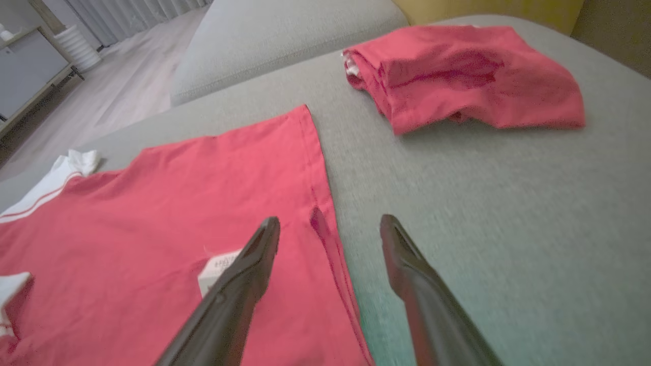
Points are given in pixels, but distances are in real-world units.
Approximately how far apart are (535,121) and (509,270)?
4.62 inches

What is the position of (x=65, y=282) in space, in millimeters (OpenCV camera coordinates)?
(-224, 69, 205)

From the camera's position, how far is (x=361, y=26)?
488 mm

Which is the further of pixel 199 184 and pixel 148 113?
pixel 148 113

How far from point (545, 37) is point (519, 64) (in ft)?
0.663

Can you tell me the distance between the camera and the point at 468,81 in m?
0.186

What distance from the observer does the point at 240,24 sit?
0.588 metres

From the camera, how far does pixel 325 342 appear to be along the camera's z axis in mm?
139

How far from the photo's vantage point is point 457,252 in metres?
0.152

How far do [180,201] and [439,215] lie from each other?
0.704 ft

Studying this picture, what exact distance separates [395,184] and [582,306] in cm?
12.3

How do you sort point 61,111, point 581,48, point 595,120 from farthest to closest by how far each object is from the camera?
point 61,111, point 581,48, point 595,120

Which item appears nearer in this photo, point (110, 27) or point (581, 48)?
point (581, 48)

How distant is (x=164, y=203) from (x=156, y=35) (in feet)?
11.029

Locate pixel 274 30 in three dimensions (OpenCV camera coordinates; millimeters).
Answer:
(-110, -368, 525)

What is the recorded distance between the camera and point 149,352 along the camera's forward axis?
0.522 feet

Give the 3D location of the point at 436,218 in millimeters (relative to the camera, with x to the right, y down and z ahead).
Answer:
(73, 10, 165)

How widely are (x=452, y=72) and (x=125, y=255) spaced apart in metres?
0.299

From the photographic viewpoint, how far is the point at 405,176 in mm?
188

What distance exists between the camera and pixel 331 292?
149 mm

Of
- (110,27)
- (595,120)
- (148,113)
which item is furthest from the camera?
(110,27)

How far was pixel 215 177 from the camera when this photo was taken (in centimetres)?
22.8

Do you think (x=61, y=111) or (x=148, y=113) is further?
(x=61, y=111)
